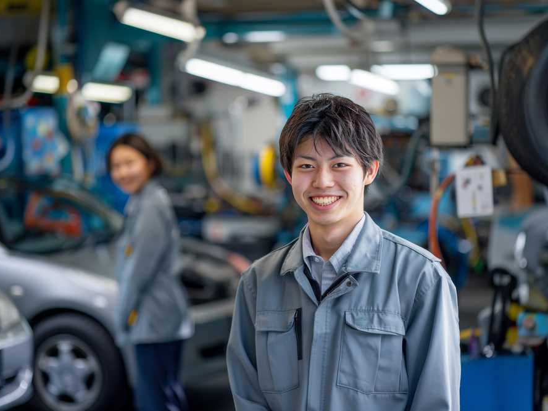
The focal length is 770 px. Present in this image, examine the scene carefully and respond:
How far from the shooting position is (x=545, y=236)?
5084mm

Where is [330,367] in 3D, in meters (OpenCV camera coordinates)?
(0.14, 0.41, 1.93)

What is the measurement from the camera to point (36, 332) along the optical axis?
508cm

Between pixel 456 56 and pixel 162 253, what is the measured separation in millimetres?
1835

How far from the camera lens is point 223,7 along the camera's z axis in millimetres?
7508

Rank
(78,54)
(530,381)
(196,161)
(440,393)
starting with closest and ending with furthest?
(440,393) < (530,381) < (78,54) < (196,161)

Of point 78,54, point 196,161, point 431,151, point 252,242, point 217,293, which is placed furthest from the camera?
point 196,161

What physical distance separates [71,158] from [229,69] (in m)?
1.92

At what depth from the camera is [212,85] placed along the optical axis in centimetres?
1392

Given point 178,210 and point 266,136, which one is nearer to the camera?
point 178,210

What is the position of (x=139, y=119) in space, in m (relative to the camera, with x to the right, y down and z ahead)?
(-2.33, -1.50, 13.34)

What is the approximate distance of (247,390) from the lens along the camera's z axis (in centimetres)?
210

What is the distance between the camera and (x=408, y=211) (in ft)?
38.7

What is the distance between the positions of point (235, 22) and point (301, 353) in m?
6.55

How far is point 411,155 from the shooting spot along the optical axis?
6.59m

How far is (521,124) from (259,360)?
5.92ft

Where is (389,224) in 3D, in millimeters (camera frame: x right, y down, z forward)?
(1524, 257, 10155)

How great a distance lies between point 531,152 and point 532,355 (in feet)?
3.40

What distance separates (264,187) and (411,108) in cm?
348

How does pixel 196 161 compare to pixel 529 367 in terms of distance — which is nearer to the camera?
pixel 529 367

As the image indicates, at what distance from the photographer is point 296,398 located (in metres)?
1.99

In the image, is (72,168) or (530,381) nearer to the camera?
(530,381)

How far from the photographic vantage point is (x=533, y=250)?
5042mm
